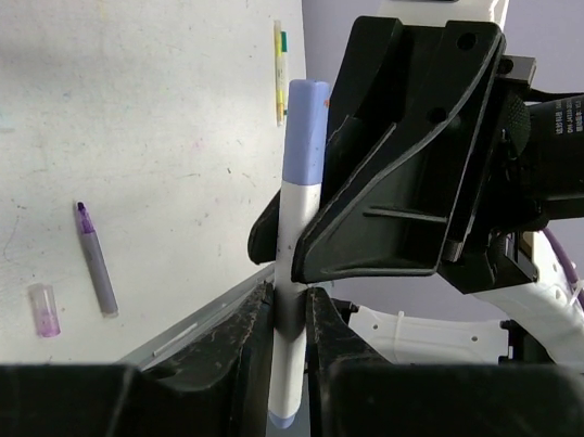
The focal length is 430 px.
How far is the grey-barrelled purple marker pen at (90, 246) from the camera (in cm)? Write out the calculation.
Real size ~ 10.3 cm
Opposite edges: (78, 203), (111, 316)
Size in the image = sqrt((111 - 78)**2 + (316 - 203)**2) = 118 px
Depth = focal length * real size / size in the image = 430 * 10.3 / 118 = 37.5 cm
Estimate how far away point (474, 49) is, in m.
0.157
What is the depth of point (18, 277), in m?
0.307
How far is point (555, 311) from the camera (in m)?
0.346
